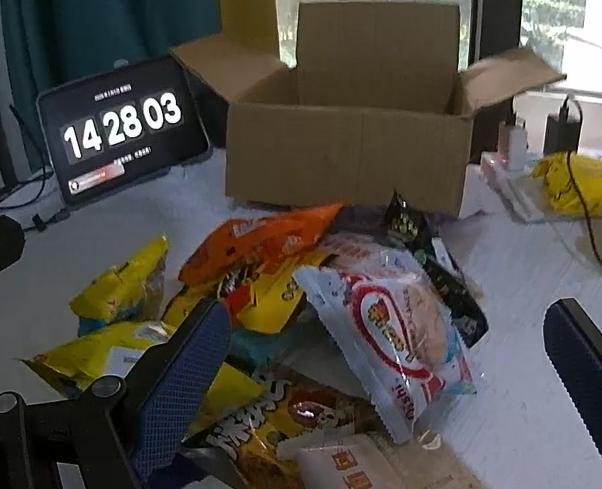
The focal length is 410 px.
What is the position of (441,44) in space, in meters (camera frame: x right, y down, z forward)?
(0.206, -0.304, 0.550)

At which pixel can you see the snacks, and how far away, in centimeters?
(324, 316), 24.2 centimeters

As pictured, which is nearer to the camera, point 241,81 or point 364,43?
point 241,81

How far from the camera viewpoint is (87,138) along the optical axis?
1.769 feet

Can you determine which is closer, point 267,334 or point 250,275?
point 267,334

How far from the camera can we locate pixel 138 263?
0.278m

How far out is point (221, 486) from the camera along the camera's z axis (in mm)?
204

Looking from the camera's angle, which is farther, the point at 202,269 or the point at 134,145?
the point at 134,145

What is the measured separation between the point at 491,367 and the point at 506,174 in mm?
304

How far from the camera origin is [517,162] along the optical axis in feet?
1.565

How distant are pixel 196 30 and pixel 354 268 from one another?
456 millimetres

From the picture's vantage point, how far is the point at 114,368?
0.194m

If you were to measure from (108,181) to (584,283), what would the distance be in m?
0.612

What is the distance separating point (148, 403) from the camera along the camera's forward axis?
7.7cm

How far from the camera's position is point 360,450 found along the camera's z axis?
0.210m

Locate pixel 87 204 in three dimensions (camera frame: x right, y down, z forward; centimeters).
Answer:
(-31.2, -4.6, 54.2)

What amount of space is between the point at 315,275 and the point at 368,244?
0.324ft

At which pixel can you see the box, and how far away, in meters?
[352,148], 0.415 meters

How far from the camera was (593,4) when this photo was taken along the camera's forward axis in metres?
1.445
